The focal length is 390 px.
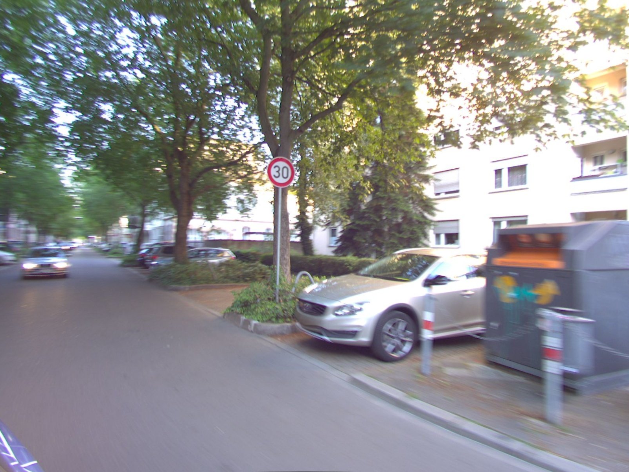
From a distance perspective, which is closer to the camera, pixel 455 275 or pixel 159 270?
pixel 455 275

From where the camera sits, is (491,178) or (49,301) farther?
(491,178)

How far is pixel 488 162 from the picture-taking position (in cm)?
2007

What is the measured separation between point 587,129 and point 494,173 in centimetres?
1373

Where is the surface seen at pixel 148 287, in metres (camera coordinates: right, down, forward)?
(-6.61, 1.97, 15.44)

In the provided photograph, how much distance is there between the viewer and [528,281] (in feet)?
14.8

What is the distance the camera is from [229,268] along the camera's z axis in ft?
60.5

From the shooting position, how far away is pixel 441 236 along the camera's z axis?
23.0 m

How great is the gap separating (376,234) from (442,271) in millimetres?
11692

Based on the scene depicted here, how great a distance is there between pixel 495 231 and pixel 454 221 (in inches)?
94.4

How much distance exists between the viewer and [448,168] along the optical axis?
22216 millimetres

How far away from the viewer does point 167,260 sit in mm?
19311

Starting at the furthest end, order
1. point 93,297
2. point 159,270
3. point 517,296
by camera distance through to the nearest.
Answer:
point 159,270 > point 93,297 > point 517,296

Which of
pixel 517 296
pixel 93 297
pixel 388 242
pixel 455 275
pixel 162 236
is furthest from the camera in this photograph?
pixel 162 236

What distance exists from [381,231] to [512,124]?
1420cm

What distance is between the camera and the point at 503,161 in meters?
19.5

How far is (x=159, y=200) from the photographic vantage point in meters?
22.8

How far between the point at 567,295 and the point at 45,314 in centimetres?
962

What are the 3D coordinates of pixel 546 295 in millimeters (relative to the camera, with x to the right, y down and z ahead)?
(2478, 613, 4231)

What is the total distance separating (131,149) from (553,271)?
54.6 feet

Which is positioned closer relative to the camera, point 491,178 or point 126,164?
point 126,164

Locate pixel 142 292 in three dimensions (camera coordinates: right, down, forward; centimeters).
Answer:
(-594, 188, 1345)

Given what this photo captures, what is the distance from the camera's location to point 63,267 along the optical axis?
17.9 meters
